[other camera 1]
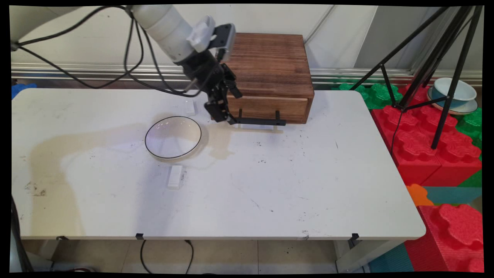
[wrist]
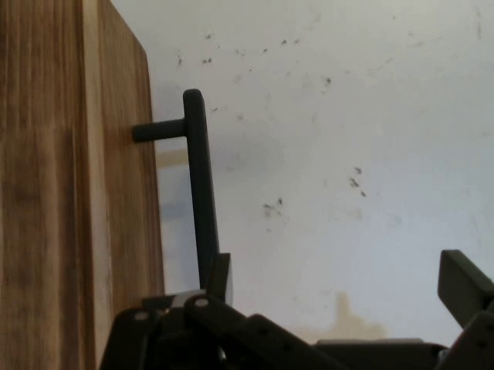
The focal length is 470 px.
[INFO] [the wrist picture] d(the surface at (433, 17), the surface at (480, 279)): 33 cm
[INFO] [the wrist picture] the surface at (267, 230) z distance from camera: 39 cm
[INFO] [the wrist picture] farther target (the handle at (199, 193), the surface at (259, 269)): the surface at (259, 269)
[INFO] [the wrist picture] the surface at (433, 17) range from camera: 41 cm
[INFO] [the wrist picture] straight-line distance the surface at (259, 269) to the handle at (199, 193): 10 cm
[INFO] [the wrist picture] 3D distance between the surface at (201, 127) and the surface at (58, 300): 15 cm
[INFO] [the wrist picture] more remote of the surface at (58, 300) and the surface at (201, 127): the surface at (201, 127)
